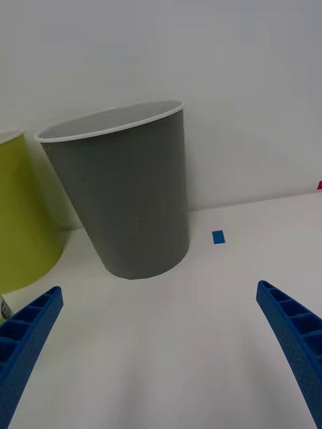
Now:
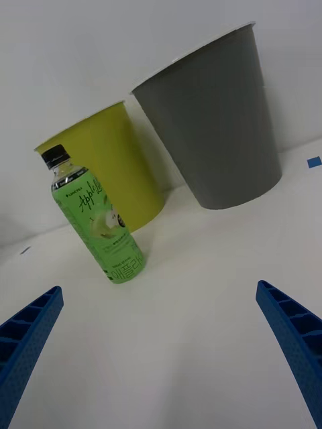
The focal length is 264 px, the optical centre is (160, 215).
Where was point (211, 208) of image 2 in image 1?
[117, 275]
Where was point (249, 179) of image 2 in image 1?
[161, 255]
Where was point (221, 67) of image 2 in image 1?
[148, 149]
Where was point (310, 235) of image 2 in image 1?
[216, 342]
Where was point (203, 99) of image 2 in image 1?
[125, 177]
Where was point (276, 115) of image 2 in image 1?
[188, 178]
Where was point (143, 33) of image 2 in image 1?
[59, 59]
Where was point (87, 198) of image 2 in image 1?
out of view
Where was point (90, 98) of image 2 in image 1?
out of view
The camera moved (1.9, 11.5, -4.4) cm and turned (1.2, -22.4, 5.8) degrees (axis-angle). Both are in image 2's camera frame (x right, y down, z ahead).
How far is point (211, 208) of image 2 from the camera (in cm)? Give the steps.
Match in image 1: (117, 275)
Lens distortion: small
Corrected for the turn = (117, 275) rotated by (-1.2, 22.4, -5.8) degrees = (228, 281)
Disparity in y = 281 - 208 = 73 px
Pixels from centre = 281 - 215 = 66 px
Depth = (focal length * move down - pixels from centre * move ahead) / disparity = (264 * 11.5 - 66 * (-4.4)) / 73 = (3036 - (-290.4)) / 73 = 3326.4 / 73 = 45.6 cm
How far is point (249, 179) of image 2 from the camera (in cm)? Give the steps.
Match in image 1: (161, 255)
Lens distortion: small
Corrected for the turn = (161, 255) rotated by (-1.2, 22.4, -5.8) degrees = (275, 259)
Disparity in y = 259 - 179 = 80 px
Pixels from centre = 259 - 215 = 44 px
Depth = (focal length * move down - pixels from centre * move ahead) / disparity = (264 * 11.5 - 44 * (-4.4)) / 80 = (3036 - (-193.6)) / 80 = 3229.6 / 80 = 40.4 cm
